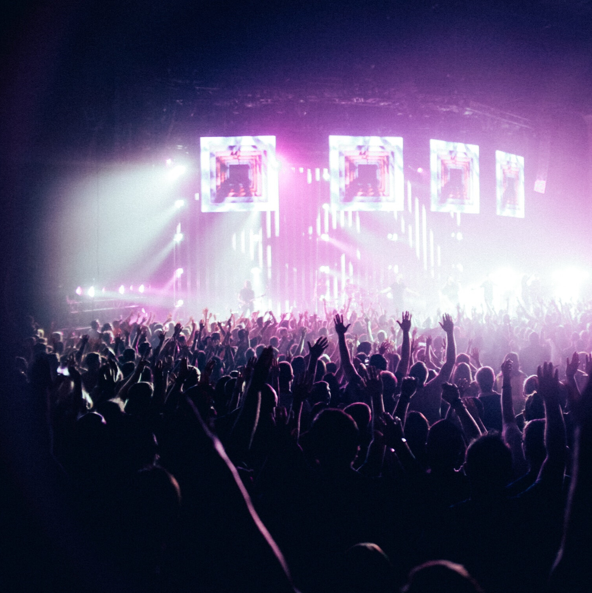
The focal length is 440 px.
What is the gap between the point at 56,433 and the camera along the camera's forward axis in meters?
2.10

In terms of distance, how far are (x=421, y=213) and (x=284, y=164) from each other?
5.03 metres

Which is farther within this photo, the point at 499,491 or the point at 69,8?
the point at 69,8

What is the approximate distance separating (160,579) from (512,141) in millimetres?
16241

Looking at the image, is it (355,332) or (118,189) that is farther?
(118,189)

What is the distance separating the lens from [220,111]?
39.8ft

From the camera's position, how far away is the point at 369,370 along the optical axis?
94.3 inches

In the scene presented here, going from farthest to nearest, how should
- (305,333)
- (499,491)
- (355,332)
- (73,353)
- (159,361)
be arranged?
1. (355,332)
2. (305,333)
3. (73,353)
4. (159,361)
5. (499,491)

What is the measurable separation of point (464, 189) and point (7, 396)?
11534 millimetres

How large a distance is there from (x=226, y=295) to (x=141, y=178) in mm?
4321

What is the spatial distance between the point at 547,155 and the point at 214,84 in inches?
397

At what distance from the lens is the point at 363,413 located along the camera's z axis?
7.25 feet

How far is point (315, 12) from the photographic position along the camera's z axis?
7938 mm

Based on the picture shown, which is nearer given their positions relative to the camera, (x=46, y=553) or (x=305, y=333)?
(x=46, y=553)

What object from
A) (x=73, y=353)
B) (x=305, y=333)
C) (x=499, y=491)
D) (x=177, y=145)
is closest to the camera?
(x=499, y=491)

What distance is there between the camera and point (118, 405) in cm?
218

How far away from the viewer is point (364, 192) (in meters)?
11.2

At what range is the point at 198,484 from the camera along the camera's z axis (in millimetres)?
1409

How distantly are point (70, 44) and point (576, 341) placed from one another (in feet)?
29.5

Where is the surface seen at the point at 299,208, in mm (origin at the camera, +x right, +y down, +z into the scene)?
(120, -2834, 14125)

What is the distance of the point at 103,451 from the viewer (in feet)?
5.62

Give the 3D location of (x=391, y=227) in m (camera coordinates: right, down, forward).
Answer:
(3.14, -2.26, 14.44)

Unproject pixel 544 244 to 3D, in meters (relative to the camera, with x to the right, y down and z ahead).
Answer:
(8.76, -1.82, 15.48)
